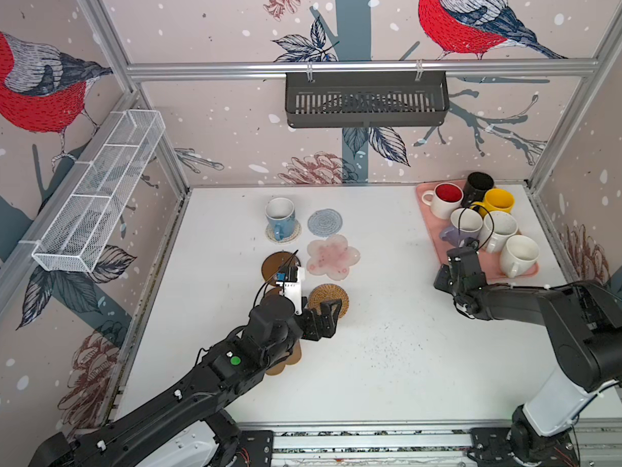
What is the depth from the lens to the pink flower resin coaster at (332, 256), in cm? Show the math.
Real size ≈ 14.8 cm
Edges: (307, 249), (357, 262)
Apparent size = √((357 - 307)² + (262 - 249)²) = 52 px
Focal length ≈ 370 px
Depth = focal length · real size / apparent size = 370 · 14.8 / 52 = 105.3 cm
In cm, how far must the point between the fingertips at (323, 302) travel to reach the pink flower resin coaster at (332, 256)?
26.7
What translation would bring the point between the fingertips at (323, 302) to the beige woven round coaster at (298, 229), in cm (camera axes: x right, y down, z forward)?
-9.1, -14.4, 32.4
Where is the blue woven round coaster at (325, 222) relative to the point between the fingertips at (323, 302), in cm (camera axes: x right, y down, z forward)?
-0.8, -16.7, 33.2
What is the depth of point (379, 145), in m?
1.169
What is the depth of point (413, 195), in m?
1.208
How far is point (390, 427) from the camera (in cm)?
77.8
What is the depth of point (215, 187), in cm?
126.0
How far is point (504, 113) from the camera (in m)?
1.083
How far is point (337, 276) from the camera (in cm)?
101.2
